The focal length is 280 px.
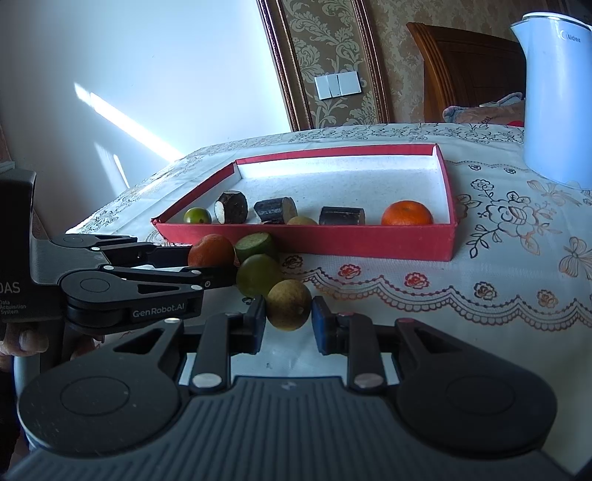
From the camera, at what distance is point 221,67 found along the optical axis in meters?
0.852

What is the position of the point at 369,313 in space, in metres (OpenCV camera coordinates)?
(0.054, 0.052, 0.171)

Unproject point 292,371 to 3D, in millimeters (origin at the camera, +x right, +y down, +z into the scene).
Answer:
(3, 80, 148)

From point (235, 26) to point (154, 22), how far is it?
0.320m

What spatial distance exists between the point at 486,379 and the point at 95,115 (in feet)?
4.015

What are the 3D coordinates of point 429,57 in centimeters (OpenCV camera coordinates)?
(60.0, -75.3, 87.6)

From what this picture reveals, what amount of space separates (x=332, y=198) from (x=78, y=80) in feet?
3.724

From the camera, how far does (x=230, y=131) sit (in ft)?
3.222

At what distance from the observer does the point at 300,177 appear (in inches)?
15.69

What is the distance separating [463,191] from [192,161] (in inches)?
26.48

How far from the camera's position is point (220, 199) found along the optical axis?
11.69 inches

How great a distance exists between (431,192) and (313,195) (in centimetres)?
14.3

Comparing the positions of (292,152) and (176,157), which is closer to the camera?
(292,152)

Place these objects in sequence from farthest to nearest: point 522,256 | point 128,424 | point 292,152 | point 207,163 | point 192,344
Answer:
point 207,163 > point 292,152 > point 522,256 > point 192,344 > point 128,424

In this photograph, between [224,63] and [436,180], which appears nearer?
[436,180]

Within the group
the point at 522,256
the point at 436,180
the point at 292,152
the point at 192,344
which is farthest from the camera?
the point at 292,152

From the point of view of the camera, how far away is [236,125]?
3.194ft

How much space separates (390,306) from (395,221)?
68mm

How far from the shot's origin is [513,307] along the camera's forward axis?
132 millimetres

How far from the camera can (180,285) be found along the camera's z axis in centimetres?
15.8

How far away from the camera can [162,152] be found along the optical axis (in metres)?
0.959

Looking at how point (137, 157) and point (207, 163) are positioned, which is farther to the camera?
point (137, 157)

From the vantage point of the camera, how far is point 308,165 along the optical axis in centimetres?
39.6
